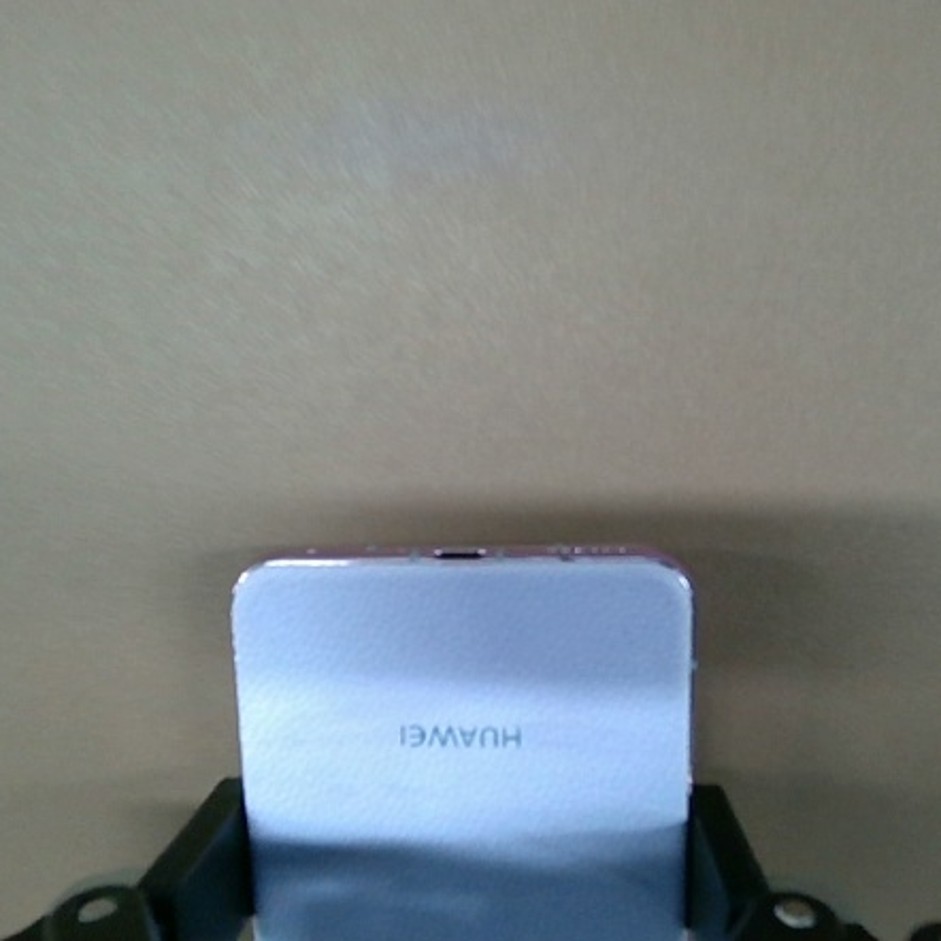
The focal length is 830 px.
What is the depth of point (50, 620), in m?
0.153
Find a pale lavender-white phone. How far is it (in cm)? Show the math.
Pixel: (465, 718)
Edge pixels: (245, 784), (688, 784)
Size in the image = 688 - 245 = 443 px
Real size ~ 7.2 cm
Depth = focal length * real size / size in the image = 830 * 7.2 / 443 = 13.5 cm
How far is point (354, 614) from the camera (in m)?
0.131
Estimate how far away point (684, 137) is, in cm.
14.4
